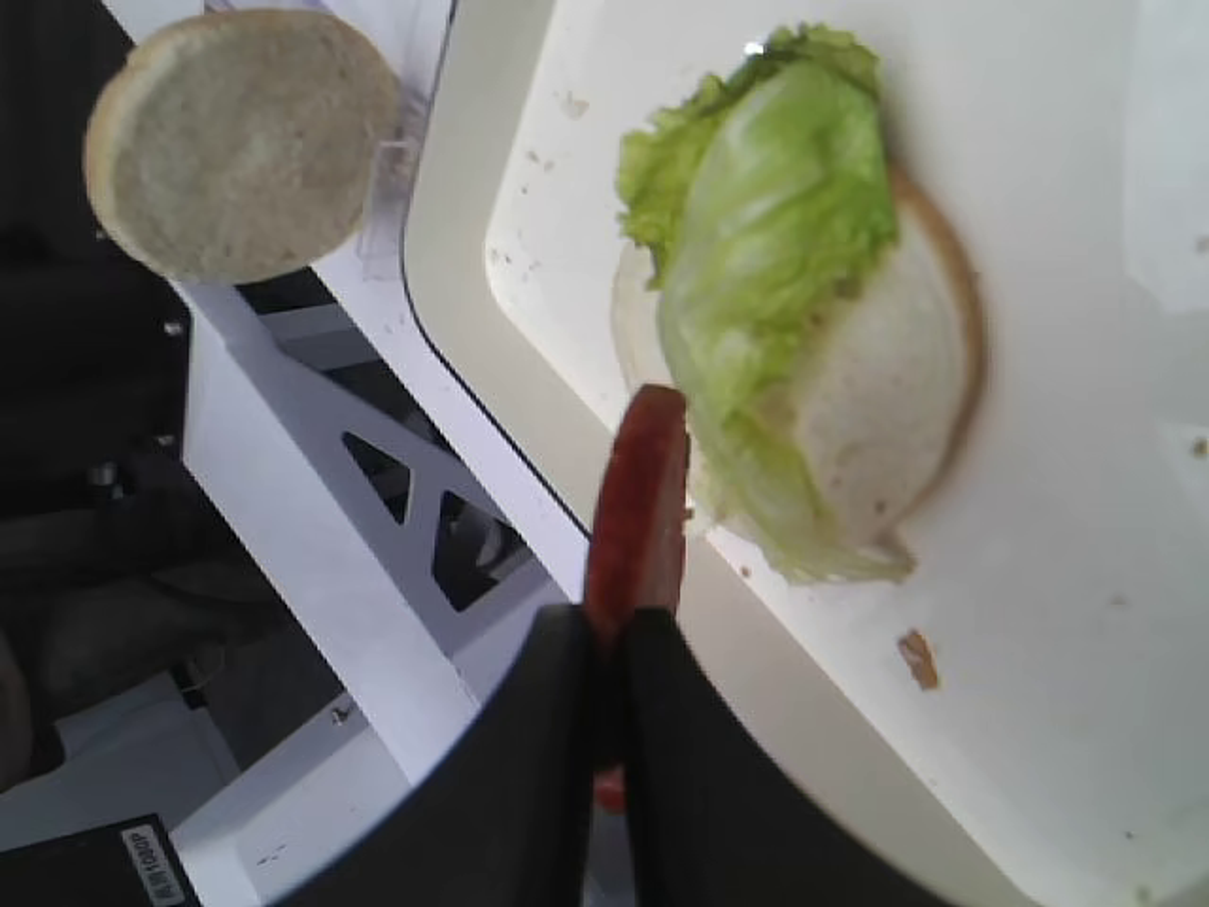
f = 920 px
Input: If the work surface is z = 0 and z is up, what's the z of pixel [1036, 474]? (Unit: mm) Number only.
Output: 0
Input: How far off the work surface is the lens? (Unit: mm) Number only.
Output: 174
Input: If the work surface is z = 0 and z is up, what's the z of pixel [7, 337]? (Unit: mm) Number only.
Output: 96
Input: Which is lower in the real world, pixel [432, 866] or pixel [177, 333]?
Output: pixel [177, 333]
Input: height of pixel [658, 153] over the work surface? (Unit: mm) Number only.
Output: 27
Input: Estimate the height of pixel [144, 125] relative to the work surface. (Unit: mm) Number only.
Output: 84
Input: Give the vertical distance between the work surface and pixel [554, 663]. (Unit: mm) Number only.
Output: 122
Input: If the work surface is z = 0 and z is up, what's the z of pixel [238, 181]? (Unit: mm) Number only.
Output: 57
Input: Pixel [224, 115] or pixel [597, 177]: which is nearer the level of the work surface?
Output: pixel [597, 177]
